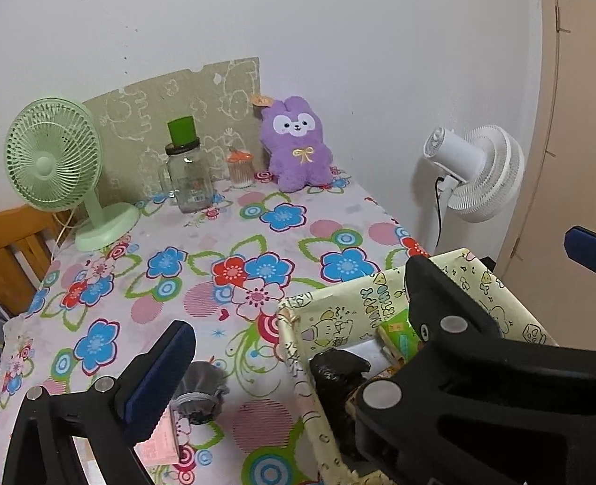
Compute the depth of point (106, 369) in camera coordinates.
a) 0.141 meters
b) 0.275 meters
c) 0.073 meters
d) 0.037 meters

b) 0.275 meters

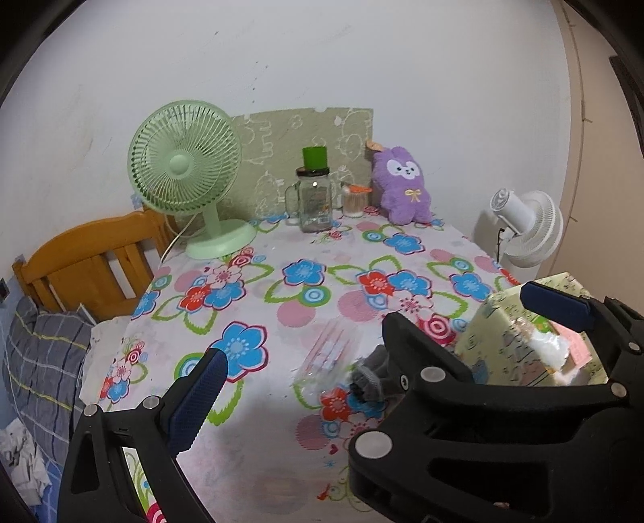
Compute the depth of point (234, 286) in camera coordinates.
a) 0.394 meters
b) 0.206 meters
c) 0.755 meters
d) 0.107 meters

a) 0.394 meters

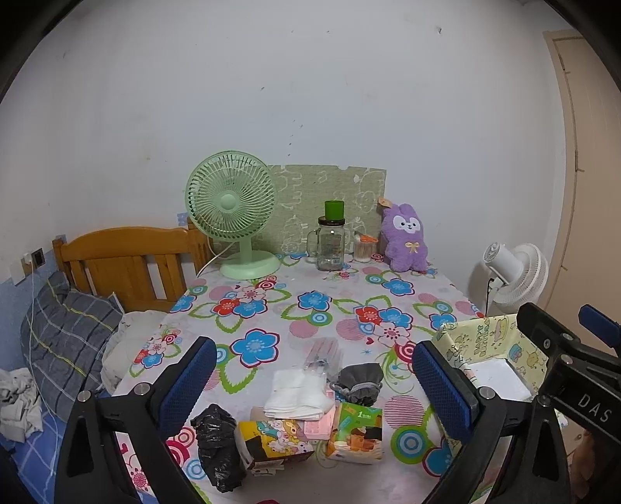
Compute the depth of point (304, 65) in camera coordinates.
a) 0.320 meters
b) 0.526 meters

b) 0.526 meters

